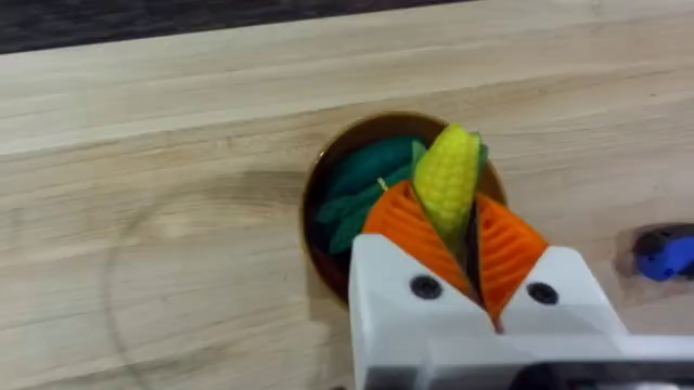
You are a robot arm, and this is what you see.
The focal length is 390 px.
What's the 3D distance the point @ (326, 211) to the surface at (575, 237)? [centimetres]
Roughly 24.0 cm.

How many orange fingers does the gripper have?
The gripper has two orange fingers.

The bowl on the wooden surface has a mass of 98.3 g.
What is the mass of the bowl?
98.3 g

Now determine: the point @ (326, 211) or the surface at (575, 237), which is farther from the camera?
My answer is the surface at (575, 237).

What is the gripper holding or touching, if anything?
The gripper's fingers are at a yellow toy corn cob with green leaves.

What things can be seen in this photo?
A white gripper with orange fingers, a yellow toy corn cob, a brown bowl with green items in it, a blue and black object, and a pale wooden surface.

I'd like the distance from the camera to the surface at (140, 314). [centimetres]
Looks like 31.1 cm.

